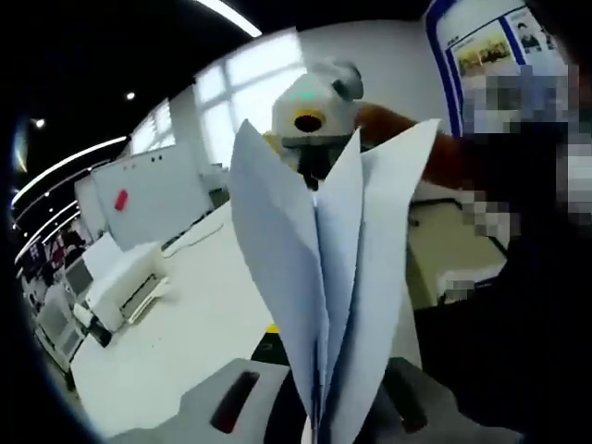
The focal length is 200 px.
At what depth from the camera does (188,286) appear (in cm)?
54.8

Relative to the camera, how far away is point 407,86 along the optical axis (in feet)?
5.770

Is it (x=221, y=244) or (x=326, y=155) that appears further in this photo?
(x=221, y=244)

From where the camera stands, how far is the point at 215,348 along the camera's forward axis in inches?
12.46

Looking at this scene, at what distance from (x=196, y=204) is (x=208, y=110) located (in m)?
1.886

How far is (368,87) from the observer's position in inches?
73.36

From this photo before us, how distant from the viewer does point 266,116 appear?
2.185 m

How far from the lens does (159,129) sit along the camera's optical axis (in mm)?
2402

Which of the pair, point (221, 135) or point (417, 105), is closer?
point (417, 105)

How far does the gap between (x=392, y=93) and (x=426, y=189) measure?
1.330m

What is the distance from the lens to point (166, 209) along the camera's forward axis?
3.273ft

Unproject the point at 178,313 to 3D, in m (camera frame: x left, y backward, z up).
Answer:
(0.392, -0.428, -0.265)

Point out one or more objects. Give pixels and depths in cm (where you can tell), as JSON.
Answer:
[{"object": "whiteboard", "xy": [153, 199], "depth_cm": 89.6}, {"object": "printer-like white machine", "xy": [125, 285]}]

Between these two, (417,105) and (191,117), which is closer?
(417,105)

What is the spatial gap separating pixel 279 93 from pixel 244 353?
2.572 metres

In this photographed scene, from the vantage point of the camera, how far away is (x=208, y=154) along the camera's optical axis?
8.232 ft

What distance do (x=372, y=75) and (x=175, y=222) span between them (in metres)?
2.526

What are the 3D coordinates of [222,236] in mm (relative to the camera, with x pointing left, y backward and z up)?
(439, -881, -65)
